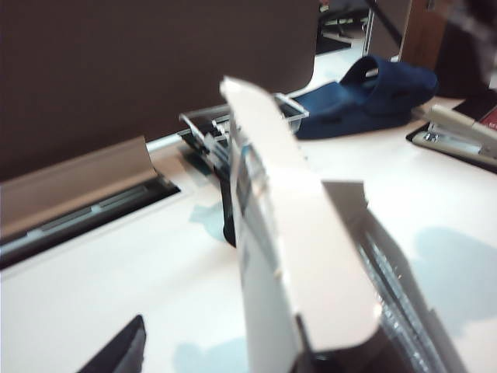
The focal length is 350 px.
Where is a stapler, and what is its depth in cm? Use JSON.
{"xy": [454, 134], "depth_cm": 57.3}
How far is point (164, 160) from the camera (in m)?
0.596
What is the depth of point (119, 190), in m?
0.529
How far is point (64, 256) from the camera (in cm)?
41.9
